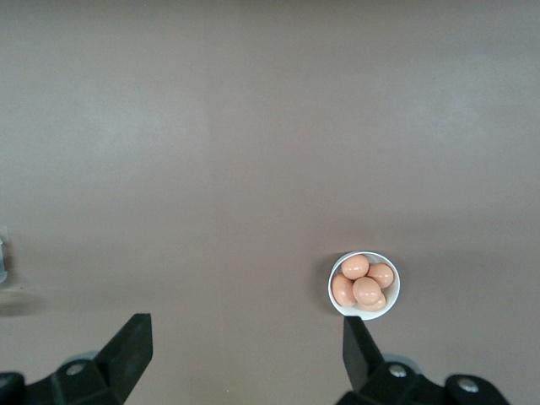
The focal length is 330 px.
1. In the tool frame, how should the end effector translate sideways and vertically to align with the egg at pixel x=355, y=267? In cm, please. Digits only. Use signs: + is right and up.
15.0, -8.6
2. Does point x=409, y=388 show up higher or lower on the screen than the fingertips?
lower
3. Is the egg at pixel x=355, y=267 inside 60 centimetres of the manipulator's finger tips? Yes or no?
yes
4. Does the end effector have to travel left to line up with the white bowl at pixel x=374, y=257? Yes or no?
no
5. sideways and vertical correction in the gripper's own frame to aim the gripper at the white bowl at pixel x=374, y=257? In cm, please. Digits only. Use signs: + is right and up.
18.8, -7.7
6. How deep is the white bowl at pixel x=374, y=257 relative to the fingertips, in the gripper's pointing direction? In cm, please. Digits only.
38.2
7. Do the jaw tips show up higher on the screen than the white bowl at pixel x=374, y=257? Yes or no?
no
